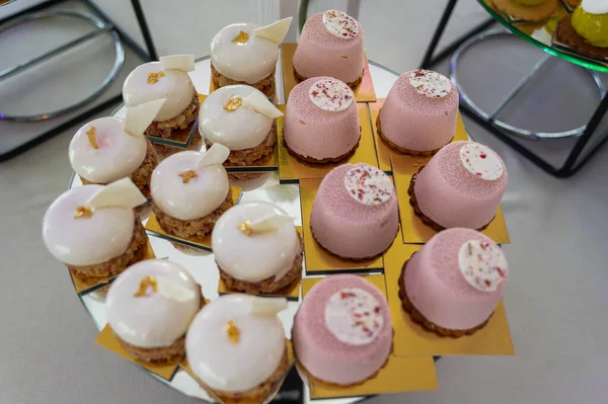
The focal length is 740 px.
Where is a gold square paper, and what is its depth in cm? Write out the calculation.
Pixel: (387, 375)
Edges: (302, 294), (434, 389)
Apparent size = √((434 − 302)² + (389 − 294)²) = 163 px
Actual size ≈ 8.9 cm
Depth = focal length × actual size / apparent size = 740 × 8.9 / 163 = 40.4 cm
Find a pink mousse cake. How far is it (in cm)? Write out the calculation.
Pixel: (343, 330)
Edges: (332, 383), (353, 275)
Apparent size = √((353 − 332)² + (383 − 275)²) = 110 px
Actual size ≈ 5.8 cm
Depth = focal length × actual size / apparent size = 740 × 5.8 / 110 = 39.0 cm
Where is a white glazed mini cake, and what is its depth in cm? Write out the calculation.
Pixel: (96, 230)
Edges: (43, 235), (142, 226)
Apparent size = √((142 − 43)² + (235 − 226)²) = 99 px
Actual size ≈ 5.7 cm
Depth = focal length × actual size / apparent size = 740 × 5.7 / 99 = 42.6 cm
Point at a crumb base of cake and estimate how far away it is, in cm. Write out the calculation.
Pixel: (337, 384)
Edges: (302, 374), (385, 367)
Apparent size = √((385 − 302)² + (374 − 367)²) = 83 px
Actual size ≈ 4.6 cm
Depth = focal length × actual size / apparent size = 740 × 4.6 / 83 = 41.0 cm
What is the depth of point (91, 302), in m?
0.438
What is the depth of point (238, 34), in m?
0.507
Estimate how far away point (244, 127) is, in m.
0.466
